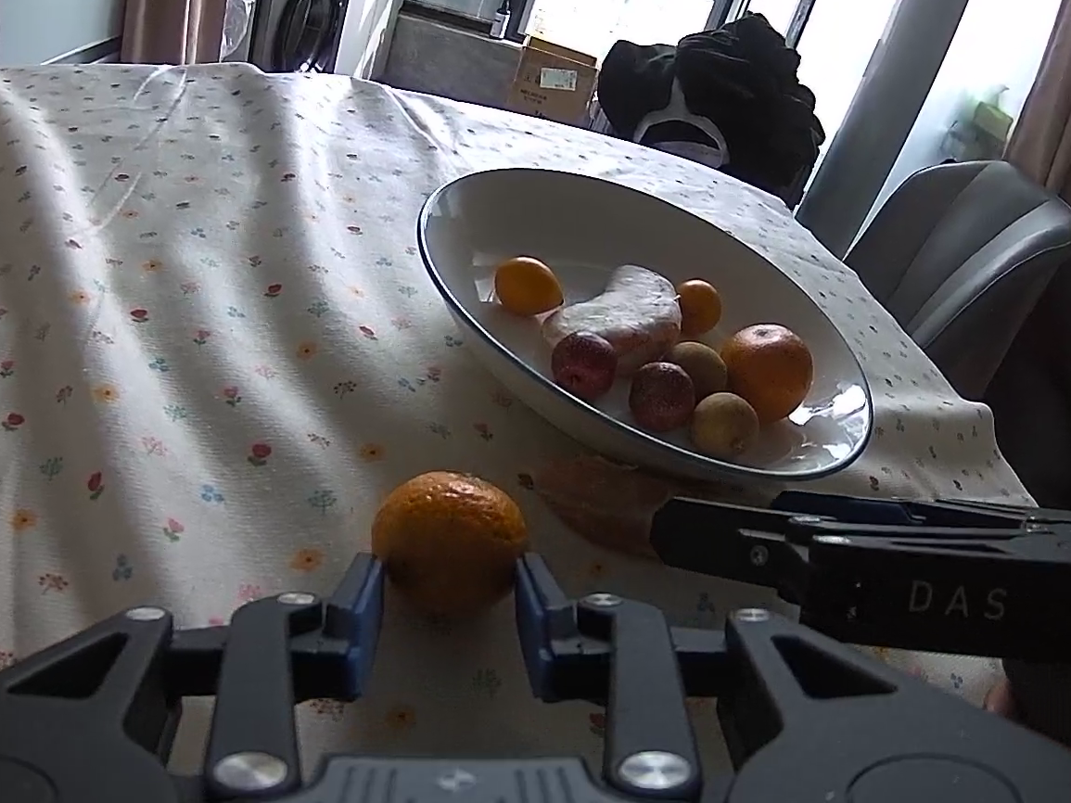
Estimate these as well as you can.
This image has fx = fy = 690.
In the real world, how wide is the mandarin? (in cm)
Answer:
3.2 centimeters
From this vantage point, how far off is the white bowl? (in cm)
Answer:
29.5 centimeters
Need the closer of the black garment and the mandarin to the camera.
Answer:
the mandarin
